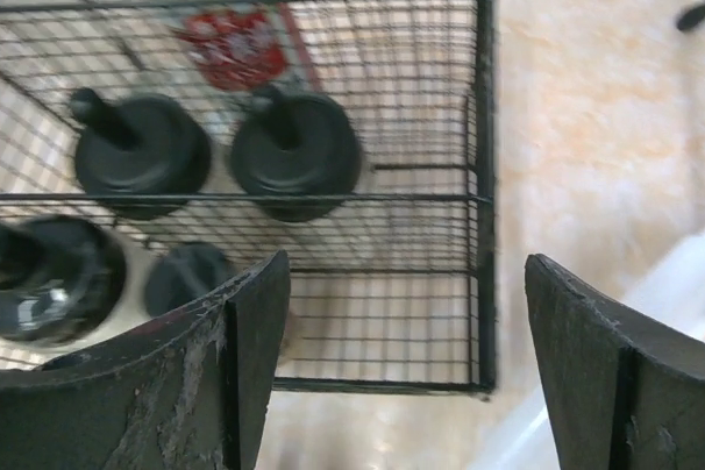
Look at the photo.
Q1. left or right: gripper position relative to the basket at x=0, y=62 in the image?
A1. right

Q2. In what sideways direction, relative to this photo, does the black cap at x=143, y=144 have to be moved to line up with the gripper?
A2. right

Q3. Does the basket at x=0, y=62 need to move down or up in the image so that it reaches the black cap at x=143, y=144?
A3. down

